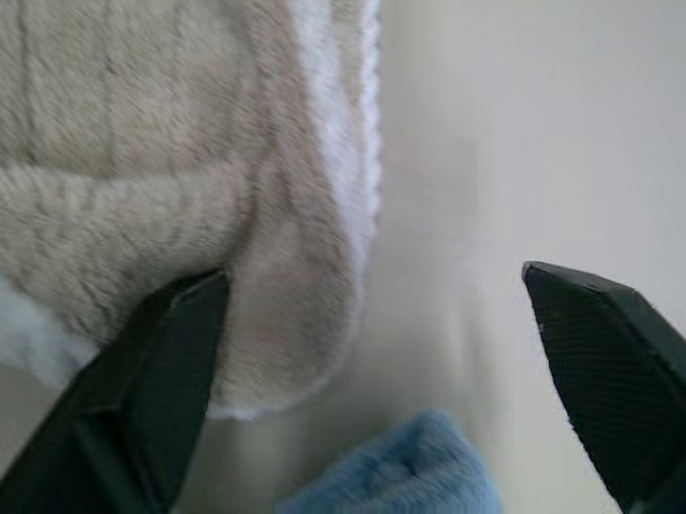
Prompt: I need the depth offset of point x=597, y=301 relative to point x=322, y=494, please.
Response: -0.03 m

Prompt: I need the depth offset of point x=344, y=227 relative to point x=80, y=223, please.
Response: 0.02 m

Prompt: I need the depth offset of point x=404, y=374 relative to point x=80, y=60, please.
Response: 0.04 m

